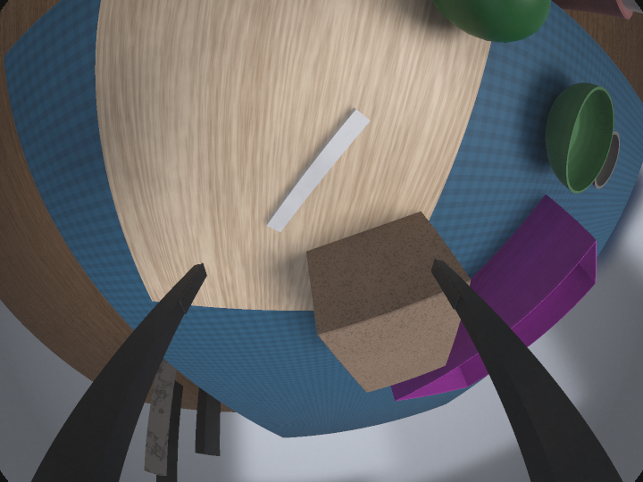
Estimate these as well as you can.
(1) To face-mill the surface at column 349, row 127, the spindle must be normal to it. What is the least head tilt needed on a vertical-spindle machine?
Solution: 1 deg
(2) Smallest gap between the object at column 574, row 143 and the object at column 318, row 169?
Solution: 15 cm
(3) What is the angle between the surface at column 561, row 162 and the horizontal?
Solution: 87 deg
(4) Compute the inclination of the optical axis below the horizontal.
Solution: 50 deg
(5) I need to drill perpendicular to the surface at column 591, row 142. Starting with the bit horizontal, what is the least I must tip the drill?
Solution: 25 deg
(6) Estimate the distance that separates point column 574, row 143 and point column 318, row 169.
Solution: 26 cm
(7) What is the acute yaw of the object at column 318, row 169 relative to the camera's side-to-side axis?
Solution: 53 deg
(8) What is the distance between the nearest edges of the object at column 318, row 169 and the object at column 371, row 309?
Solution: 3 cm
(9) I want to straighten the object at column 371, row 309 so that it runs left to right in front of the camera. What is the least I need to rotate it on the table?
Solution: 71 deg
